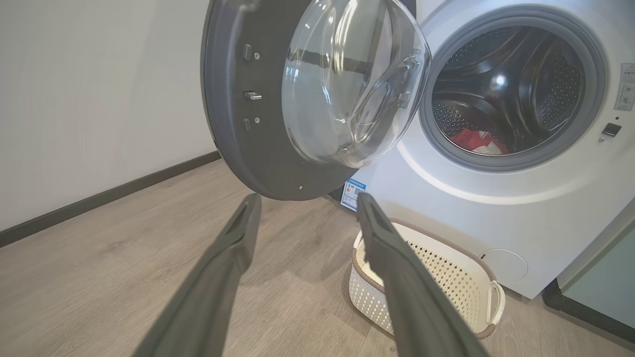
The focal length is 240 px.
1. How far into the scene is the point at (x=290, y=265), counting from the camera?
Maybe 68.7 centimetres.
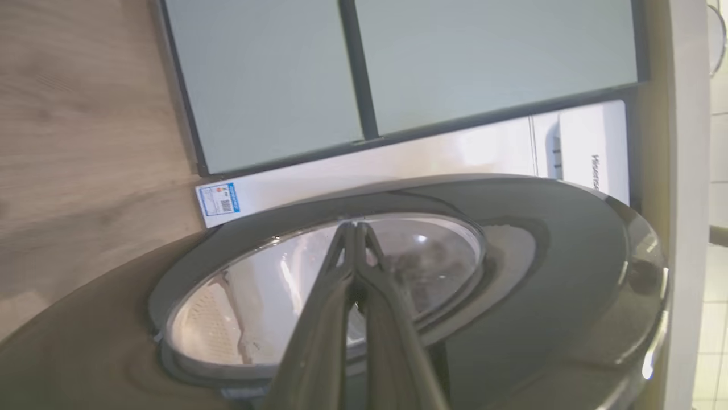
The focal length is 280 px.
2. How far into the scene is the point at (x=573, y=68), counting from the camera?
Maybe 36.8 centimetres.
